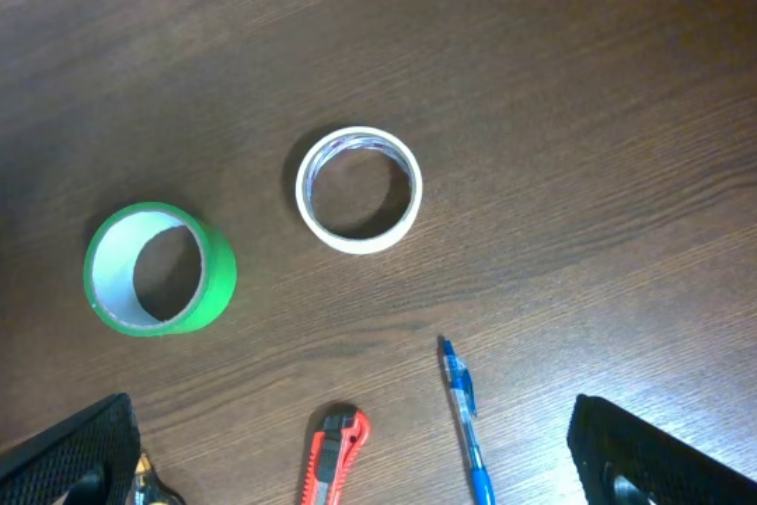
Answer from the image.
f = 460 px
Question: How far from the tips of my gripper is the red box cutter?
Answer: 238 millimeters

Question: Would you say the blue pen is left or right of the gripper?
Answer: right

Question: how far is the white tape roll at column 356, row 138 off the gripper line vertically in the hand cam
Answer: up 7 millimeters

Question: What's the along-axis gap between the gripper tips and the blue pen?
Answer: 185 millimeters

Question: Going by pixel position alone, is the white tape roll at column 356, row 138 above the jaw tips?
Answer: yes

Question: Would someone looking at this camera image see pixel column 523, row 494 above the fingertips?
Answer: no

